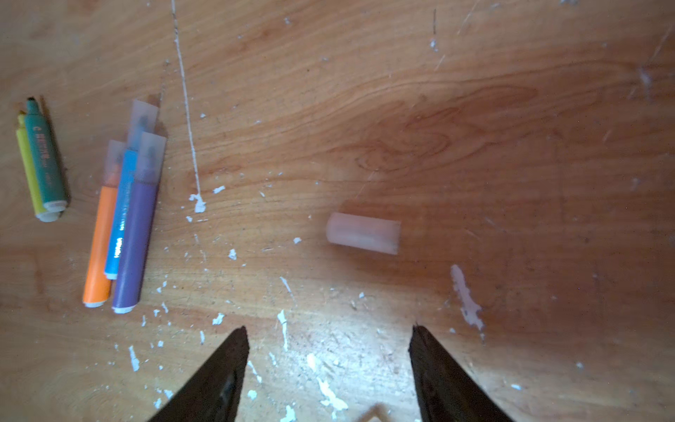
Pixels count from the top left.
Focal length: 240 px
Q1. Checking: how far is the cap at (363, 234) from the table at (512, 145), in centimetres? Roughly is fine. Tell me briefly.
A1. Roughly 8cm in a straight line.

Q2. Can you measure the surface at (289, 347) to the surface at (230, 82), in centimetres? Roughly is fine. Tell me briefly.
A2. Just about 17cm.

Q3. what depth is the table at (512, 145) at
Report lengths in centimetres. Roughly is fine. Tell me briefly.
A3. Maybe 10cm.

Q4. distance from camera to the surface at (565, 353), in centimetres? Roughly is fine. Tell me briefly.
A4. Close to 10cm.

